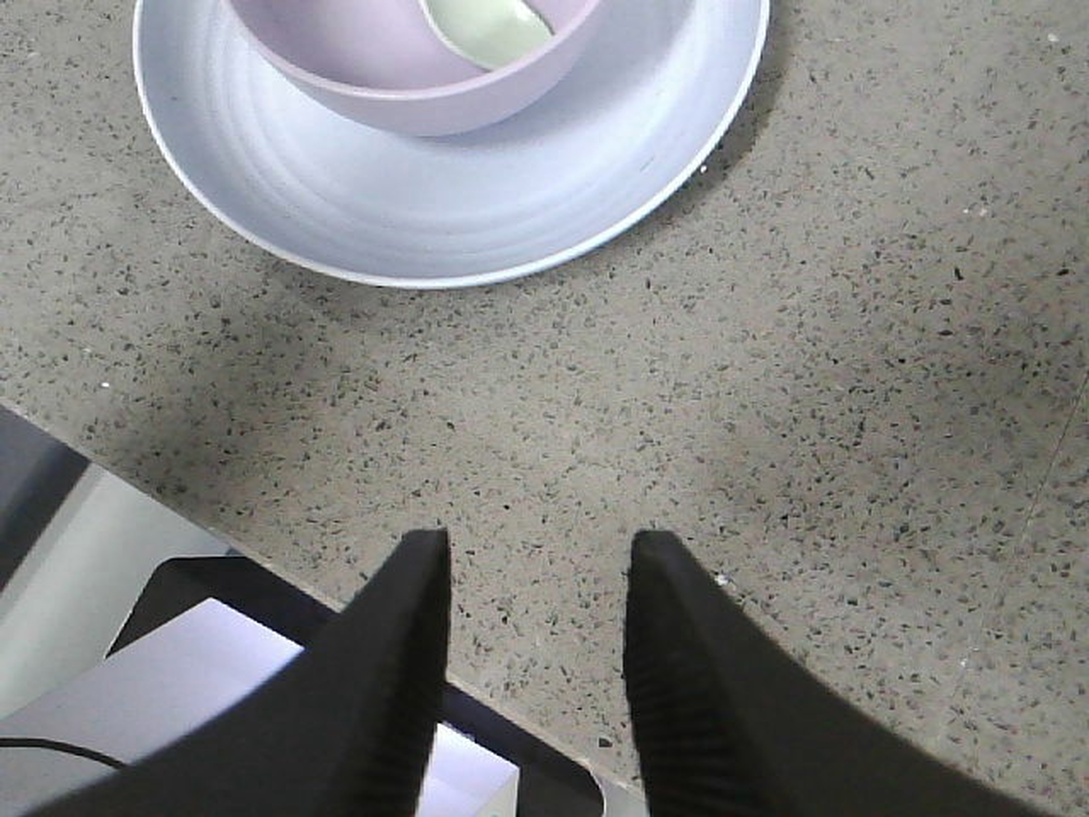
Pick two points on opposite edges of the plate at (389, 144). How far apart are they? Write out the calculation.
Actual size ≈ 18.1 cm
Edge pixels: (159, 144), (715, 144)
Size in the image = 715 − 159 = 556 px
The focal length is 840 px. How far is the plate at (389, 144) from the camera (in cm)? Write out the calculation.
Depth = focal length × actual size / size in the image = 840 × 18.1 / 556 = 27.3 cm
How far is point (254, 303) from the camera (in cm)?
29.3
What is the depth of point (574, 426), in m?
0.271
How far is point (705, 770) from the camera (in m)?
0.077
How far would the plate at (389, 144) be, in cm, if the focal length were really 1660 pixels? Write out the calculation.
Depth = focal length × actual size / size in the image = 1660 × 18.1 / 556 = 54.0 cm
